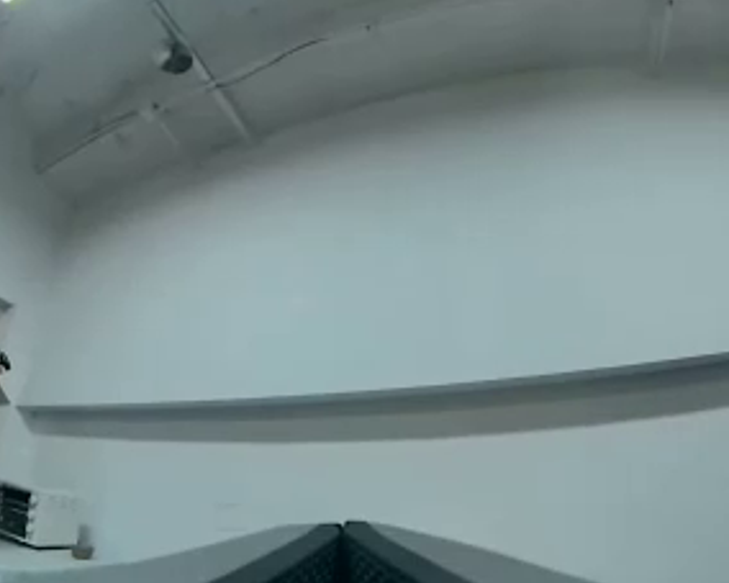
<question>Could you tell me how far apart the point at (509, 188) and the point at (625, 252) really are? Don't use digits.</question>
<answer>fifty-two centimetres</answer>
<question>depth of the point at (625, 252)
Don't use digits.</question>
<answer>one hundred twenty-nine centimetres</answer>
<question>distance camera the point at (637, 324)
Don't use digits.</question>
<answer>one hundred fifteen centimetres</answer>
